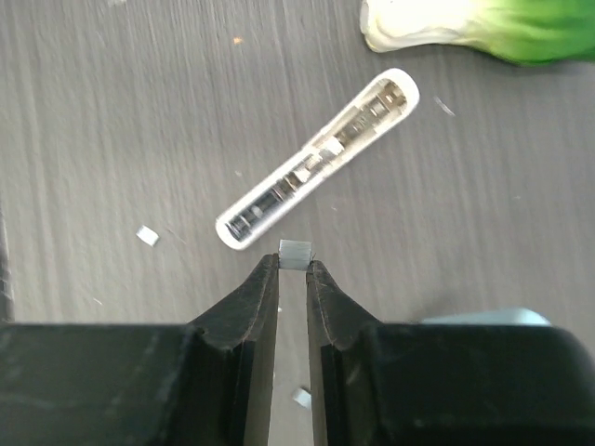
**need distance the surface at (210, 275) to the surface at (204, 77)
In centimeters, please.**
Approximately 16.1 cm

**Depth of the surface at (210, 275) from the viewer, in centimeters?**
Approximately 28.7 cm

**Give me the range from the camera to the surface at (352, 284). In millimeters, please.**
Approximately 308 mm

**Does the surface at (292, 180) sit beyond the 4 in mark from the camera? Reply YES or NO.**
YES

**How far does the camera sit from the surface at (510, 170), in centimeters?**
Approximately 34.5 cm

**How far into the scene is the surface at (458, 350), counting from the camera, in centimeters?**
Approximately 3.3 cm

